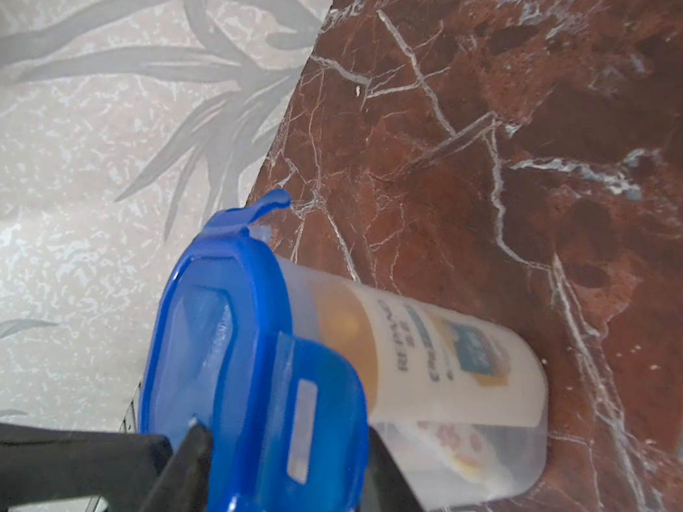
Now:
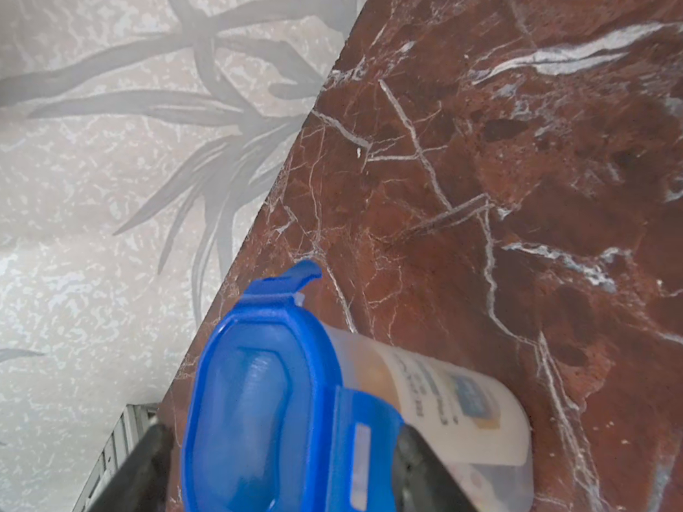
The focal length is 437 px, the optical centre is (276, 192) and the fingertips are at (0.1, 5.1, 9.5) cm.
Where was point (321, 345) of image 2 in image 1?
[270, 280]
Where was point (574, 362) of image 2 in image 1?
[594, 283]
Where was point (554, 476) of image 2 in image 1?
[571, 411]
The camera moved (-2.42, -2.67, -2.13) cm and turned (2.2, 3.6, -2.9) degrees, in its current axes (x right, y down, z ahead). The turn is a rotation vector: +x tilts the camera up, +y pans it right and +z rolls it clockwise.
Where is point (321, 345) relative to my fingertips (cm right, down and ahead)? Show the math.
In image 1: (270, 280)
Lens distortion: small
Corrected for the turn = (270, 280) rotated by (-2.2, -3.6, 2.9) degrees = (237, 297)
Parallax in x = 237 - 321 = -84 px
Pixels from centre = 237 - 276 = -39 px
Depth = (focal length * move right - pixels from centre * move ahead) / parallax = (437 * (-2.42) - (-39) * (-2.13)) / (-84) = (-1057.54 - 83.07) / (-84) = -1140.61 / (-84) = 13.6 cm
Right of the camera: about 1.4 cm
Down from the camera: about 4.4 cm
From the fingertips = (right, down, depth) - fingertips = (1.4, 4.4, 13.6) - (0.1, 5.1, 9.5) = (1.3, -0.7, 4.1) cm
Between the fingers? no
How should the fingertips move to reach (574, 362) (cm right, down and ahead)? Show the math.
In image 1: (594, 283)
Lens distortion: small, but non-square pixels can throw off triangulation
Depth: about 20.6 cm
Right of the camera: about 14.1 cm
Down from the camera: about 7.5 cm
From the fingertips = (right, down, depth) - fingertips = (14.1, 7.5, 20.6) - (0.1, 5.1, 9.5) = (14.0, 2.4, 11.1) cm
Between the fingers? no
